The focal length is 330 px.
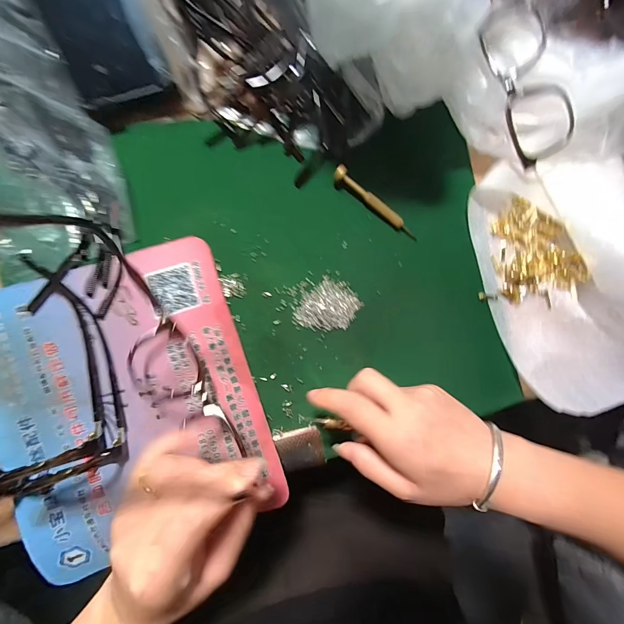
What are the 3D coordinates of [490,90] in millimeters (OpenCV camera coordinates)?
(156, -193, 288)

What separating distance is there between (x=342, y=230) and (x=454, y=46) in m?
0.145

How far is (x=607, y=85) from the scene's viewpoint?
0.274 metres

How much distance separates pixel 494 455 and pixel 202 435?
21.6cm

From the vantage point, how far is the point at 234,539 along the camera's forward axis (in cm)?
19.1

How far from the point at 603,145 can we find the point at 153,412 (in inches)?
18.08

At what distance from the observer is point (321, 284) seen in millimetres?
293

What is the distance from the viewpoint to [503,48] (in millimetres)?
292

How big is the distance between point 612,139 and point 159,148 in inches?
15.83

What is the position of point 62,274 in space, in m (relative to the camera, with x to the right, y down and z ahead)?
(-0.199, -0.030, 0.264)

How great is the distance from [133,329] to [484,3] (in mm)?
324

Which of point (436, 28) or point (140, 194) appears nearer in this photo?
point (436, 28)

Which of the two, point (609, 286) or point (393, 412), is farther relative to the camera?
point (609, 286)

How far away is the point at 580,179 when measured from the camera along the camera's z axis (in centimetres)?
29.9

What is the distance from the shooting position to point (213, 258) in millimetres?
281

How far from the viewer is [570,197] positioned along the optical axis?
0.300m

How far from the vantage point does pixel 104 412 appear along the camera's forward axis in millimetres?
261

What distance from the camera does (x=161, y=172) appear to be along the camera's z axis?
0.280 metres

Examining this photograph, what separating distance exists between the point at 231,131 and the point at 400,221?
16.9 centimetres

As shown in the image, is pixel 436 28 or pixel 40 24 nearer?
pixel 436 28

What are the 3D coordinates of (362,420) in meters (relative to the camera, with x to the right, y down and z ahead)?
(0.033, 0.071, 0.213)
